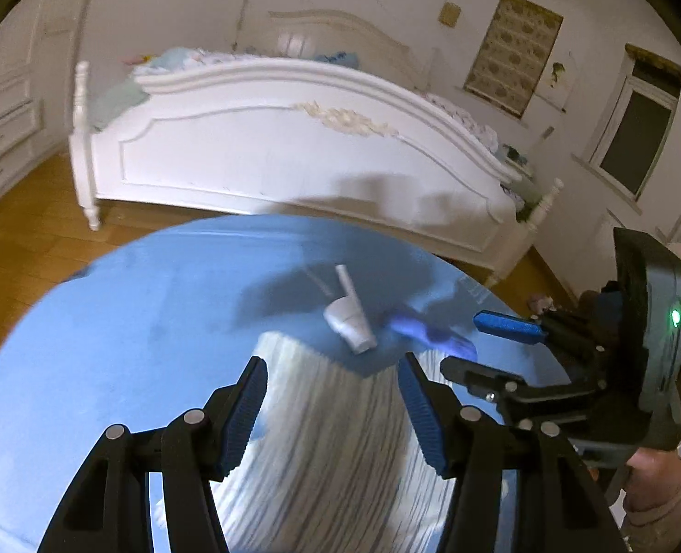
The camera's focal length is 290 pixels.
Q: Which is further into the scene, the small white bottle at 349,318 or the round blue worktop at 122,333?
A: small white bottle
Q: What is the depth value of the blurred purple scrap at 427,333? [centimetres] Leave out the unit.
A: 22.8
Q: Measure the straight-line distance from the spot at 504,437 to the blurred purple scrap at 427,333. [centimetres] Leave out the unit.
A: 16.4
Q: What depth does the camera see the white bed at 293,153 at? [centimetres] Leave out the unit.
A: 82.8
